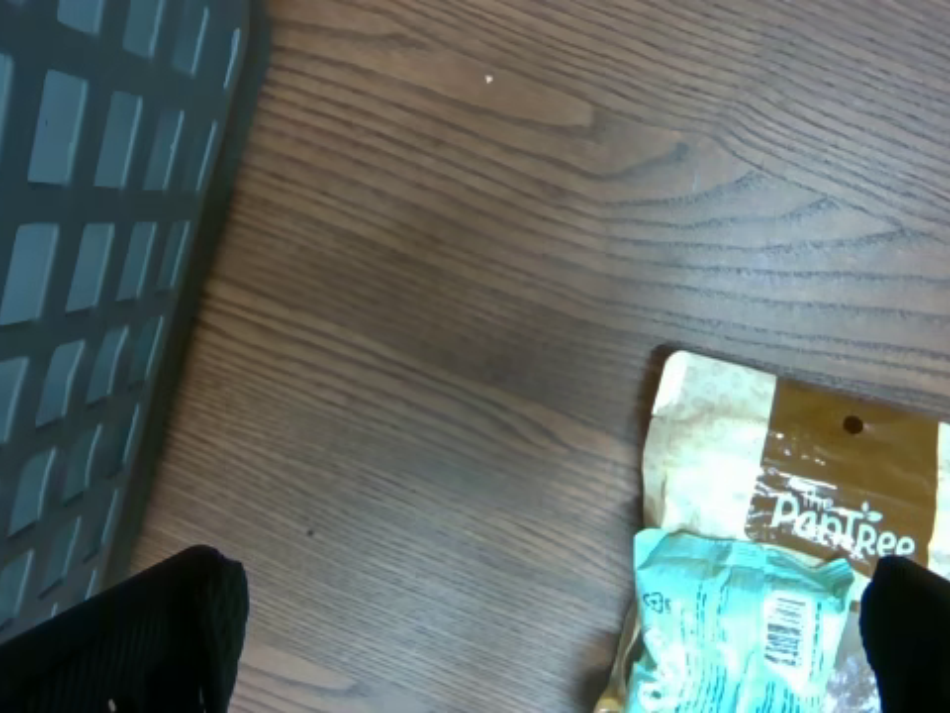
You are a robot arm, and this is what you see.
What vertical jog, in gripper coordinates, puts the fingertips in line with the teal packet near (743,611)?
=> down: 11.5 centimeters
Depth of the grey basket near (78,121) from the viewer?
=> approximately 15.3 centimeters
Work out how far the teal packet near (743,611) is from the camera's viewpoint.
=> approximately 23.6 centimeters
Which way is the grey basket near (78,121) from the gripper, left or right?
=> left
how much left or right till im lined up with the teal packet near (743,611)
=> right: 7.4 centimeters
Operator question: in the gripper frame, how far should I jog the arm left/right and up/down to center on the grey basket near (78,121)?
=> left: 11.1 centimeters; up: 5.6 centimeters
